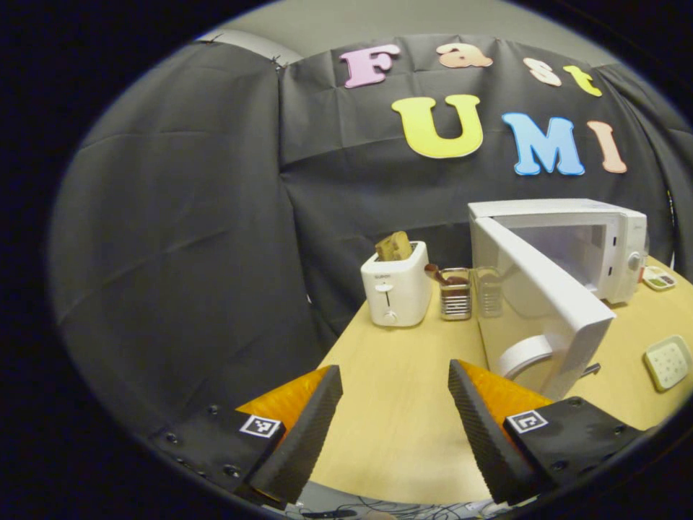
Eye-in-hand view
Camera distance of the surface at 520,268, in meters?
approximately 0.168 m

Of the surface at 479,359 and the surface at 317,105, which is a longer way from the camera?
the surface at 317,105

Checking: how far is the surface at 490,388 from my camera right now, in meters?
approximately 0.085 m

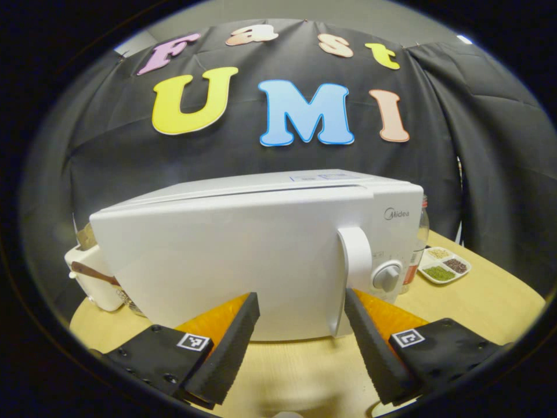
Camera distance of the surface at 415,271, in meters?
approximately 0.283 m

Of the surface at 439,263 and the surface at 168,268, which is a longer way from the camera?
the surface at 439,263

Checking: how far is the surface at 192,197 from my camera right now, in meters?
approximately 0.178 m

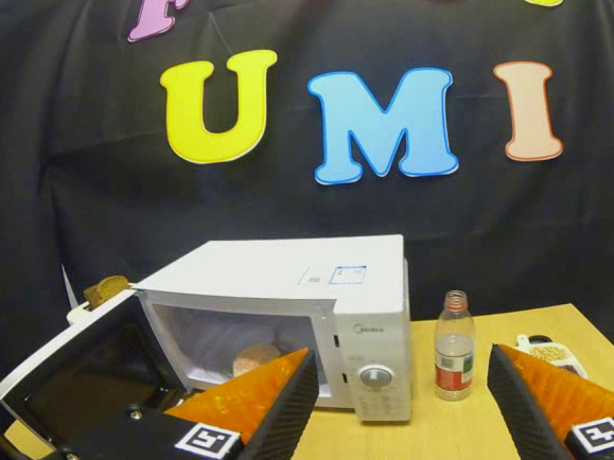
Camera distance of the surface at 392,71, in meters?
approximately 0.712 m

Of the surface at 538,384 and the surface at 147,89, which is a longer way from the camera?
the surface at 147,89

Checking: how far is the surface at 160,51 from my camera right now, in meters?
approximately 0.807 m

